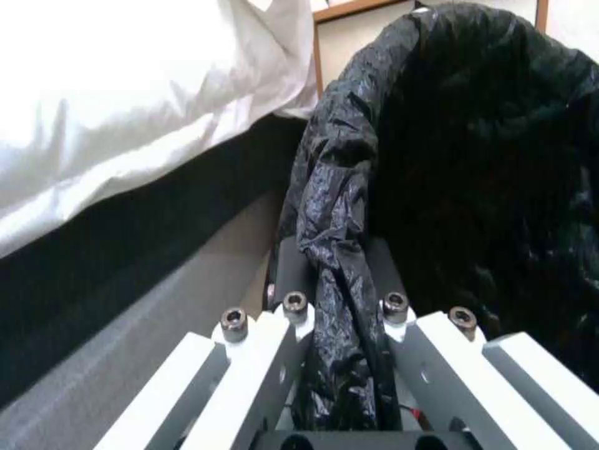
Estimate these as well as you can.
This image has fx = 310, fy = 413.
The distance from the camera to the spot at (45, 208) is 278 millimeters.
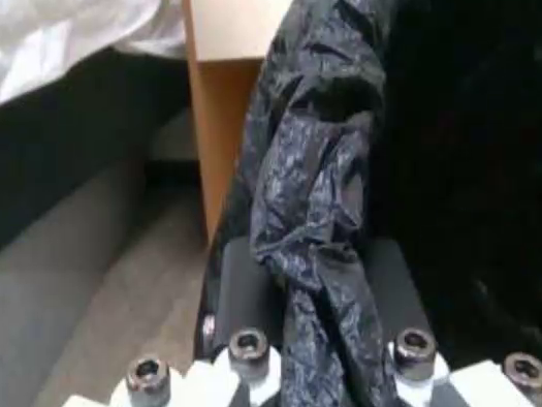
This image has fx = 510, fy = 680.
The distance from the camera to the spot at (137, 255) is 925 millimeters.
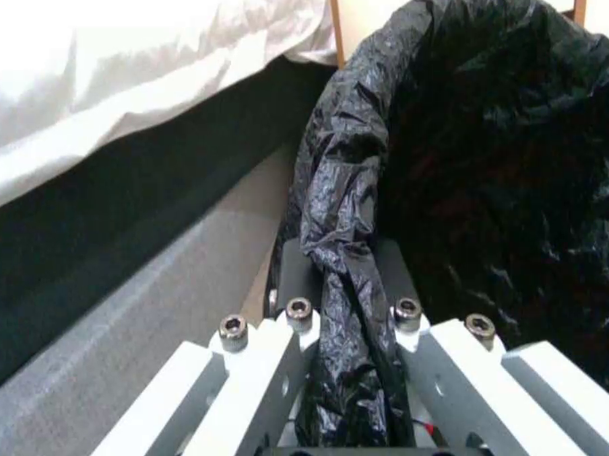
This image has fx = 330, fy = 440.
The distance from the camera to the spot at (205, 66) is 414 millimeters.
